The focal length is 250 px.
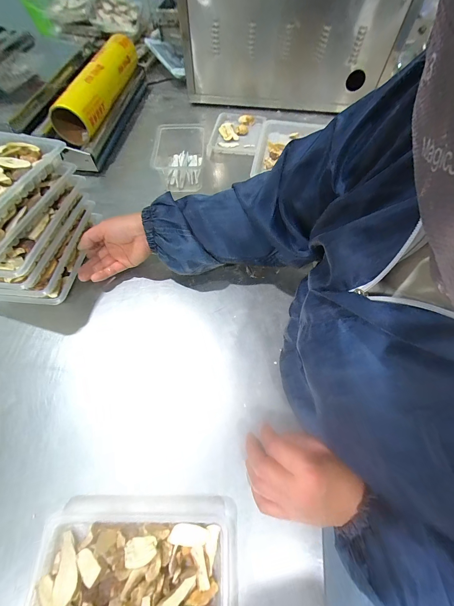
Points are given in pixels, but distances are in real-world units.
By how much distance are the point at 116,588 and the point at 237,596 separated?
126 mm

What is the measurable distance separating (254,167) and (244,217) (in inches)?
12.76

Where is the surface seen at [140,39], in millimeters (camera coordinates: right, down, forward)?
(-269, -815, 788)

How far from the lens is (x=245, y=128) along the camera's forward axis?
2.308ft

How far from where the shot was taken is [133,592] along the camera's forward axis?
10.28 inches

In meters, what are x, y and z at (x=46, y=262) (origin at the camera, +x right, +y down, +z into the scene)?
(-0.277, -0.062, 0.392)

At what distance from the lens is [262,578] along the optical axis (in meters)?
0.275

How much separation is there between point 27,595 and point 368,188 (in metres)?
0.515

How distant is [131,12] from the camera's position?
79.6 cm

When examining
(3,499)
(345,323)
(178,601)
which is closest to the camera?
(345,323)

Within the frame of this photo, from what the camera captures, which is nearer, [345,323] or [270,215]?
[345,323]

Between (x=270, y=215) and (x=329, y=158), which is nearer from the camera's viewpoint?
(x=329, y=158)

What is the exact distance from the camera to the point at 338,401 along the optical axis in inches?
8.31

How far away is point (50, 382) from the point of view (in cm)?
38.4

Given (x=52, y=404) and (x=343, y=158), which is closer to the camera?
(x=343, y=158)

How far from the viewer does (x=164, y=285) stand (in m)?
0.459

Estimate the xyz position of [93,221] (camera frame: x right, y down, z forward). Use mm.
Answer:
(-269, -164, 512)

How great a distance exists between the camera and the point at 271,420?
1.170 feet

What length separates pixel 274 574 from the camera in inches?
10.94

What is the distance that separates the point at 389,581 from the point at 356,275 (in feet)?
0.941

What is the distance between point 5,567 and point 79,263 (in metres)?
0.406

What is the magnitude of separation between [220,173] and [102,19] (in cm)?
60.7

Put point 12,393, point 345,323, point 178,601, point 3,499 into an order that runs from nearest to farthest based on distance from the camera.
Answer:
1. point 345,323
2. point 178,601
3. point 3,499
4. point 12,393
